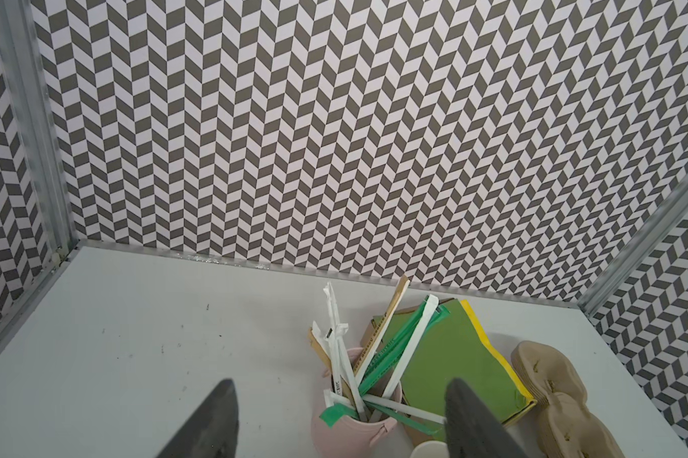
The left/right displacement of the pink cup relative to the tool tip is 2.2 cm to the right.
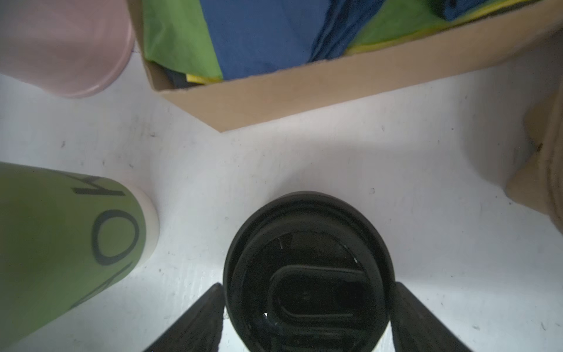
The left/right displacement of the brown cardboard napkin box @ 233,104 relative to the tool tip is 3.5 cm to the left.
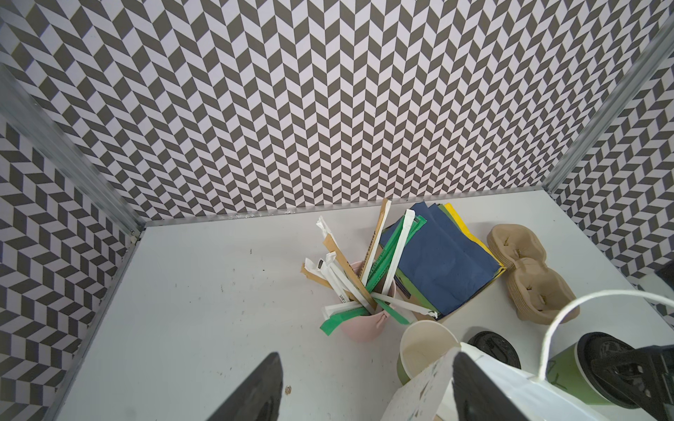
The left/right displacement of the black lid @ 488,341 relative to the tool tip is 23.2 cm to the right.
